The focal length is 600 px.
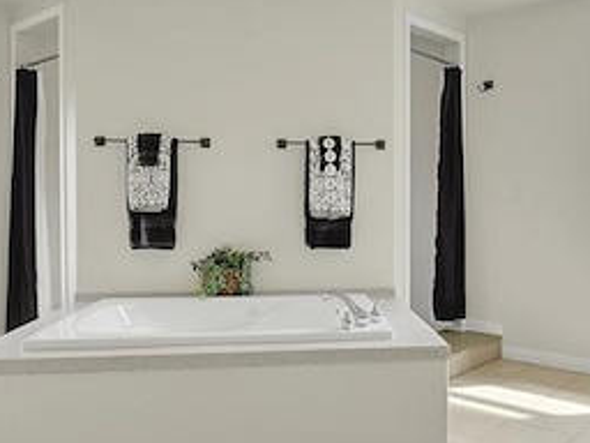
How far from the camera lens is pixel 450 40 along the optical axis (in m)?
4.17

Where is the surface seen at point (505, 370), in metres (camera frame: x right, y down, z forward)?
(1.41, 0.98, 3.90)

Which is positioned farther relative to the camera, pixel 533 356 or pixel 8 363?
pixel 533 356

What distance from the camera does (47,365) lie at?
8.08 ft

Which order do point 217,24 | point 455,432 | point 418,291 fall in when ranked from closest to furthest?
point 455,432 < point 217,24 < point 418,291

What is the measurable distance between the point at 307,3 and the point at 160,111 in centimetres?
111

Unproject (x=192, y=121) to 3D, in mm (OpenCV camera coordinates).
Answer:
(-597, -611, 3713)

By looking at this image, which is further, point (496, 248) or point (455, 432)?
point (496, 248)

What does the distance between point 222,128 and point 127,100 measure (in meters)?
0.57

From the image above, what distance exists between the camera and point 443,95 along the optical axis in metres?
4.29

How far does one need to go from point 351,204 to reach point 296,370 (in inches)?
56.1

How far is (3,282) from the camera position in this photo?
171 inches

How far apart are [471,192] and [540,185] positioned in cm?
53

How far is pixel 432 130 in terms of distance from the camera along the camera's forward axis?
15.1 ft

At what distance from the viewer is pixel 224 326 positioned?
11.1ft

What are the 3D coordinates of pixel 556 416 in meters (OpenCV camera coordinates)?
(1.38, 1.02, 3.07)

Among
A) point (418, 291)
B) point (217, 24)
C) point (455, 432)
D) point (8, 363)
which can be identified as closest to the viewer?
point (8, 363)

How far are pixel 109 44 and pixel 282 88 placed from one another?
3.41ft

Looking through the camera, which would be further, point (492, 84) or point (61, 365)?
point (492, 84)

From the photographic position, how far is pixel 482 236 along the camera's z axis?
4.26m

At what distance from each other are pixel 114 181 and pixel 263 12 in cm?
136

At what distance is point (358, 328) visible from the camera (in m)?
2.69

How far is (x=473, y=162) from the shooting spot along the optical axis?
428 cm
